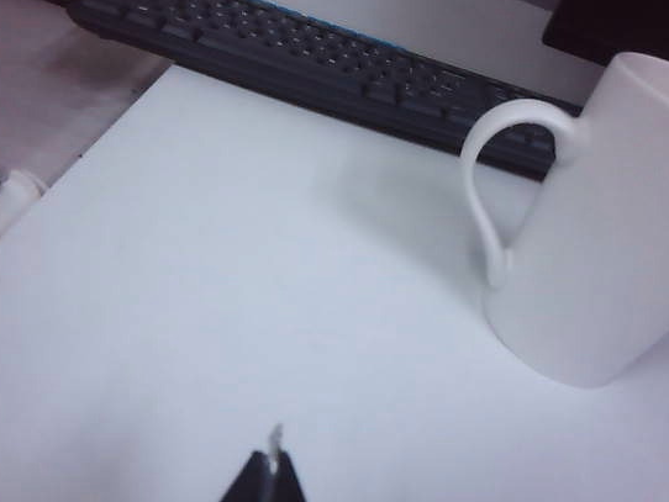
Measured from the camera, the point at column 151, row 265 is 9.0 inches away.
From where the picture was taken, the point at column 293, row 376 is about 8.2 inches away.
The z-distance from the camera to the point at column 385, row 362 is 9.0 inches.
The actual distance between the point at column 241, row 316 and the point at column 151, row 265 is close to 1.7 inches.
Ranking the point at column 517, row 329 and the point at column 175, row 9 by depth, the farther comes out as the point at column 175, row 9.
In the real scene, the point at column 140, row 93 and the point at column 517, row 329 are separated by 13.1 inches, point to point.
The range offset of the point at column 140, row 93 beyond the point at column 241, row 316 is 8.3 inches.
